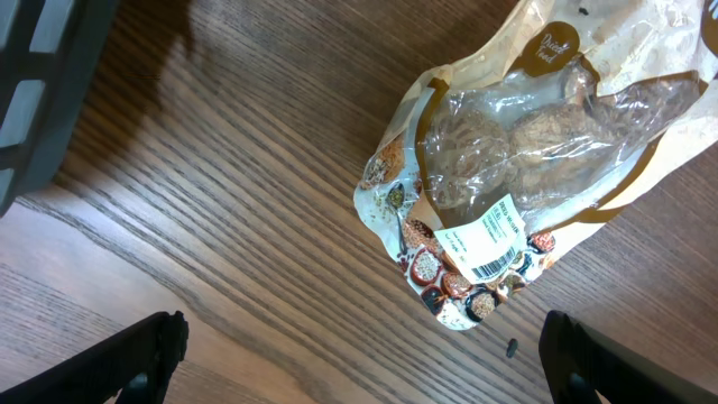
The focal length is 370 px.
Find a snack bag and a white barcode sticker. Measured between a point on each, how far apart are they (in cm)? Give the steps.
Snack bag: pixel (542, 129), depth ~ 14.9 cm
White barcode sticker: pixel (482, 245), depth ~ 16.9 cm
Offset in the image plane ~ 5.3 cm
Depth offset = 16.9 - 14.9 = 2.0 cm
Straight-line distance = sqrt(offset in the image plane**2 + depth offset**2) = sqrt(5.3**2 + 2.0**2) = 5.7 cm
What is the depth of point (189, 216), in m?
0.191
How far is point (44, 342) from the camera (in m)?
0.210
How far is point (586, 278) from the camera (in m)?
0.208
